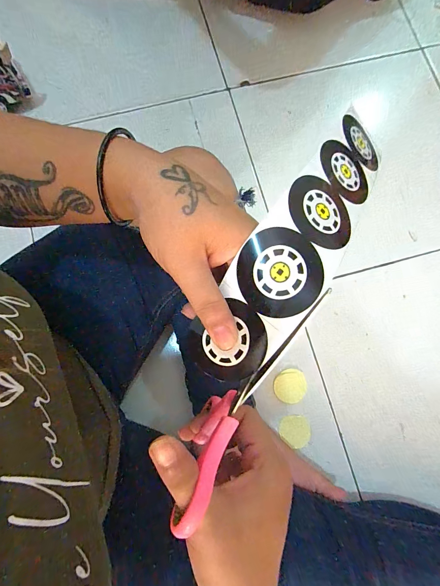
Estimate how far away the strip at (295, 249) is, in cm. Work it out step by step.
Edges: (376, 152), (204, 371)
Real size: about 17.6 cm
Size in the image = sqrt((376 - 204)^2 + (371 - 152)^2) = 278 px
Focal length: about 300 px
Distance = focal length * real size / size in the image = 300 * 17.6 / 278 = 19.0 cm
